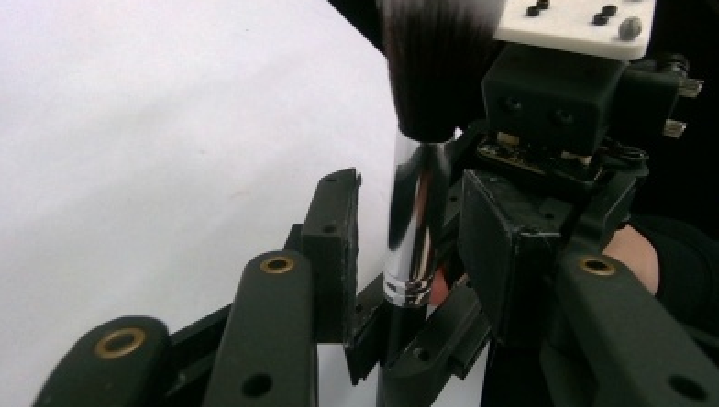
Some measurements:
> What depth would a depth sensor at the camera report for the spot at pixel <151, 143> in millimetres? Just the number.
221
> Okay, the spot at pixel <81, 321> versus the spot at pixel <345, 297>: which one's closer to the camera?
spot at pixel <345, 297>
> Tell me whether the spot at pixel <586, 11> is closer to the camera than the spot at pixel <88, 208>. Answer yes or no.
yes
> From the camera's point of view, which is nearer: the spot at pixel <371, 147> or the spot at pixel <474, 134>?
spot at pixel <474, 134>
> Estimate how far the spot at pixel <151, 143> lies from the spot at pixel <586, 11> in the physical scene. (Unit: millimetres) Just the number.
214
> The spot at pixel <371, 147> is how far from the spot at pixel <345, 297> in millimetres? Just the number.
275
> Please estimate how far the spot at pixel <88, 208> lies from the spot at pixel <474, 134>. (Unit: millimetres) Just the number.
178
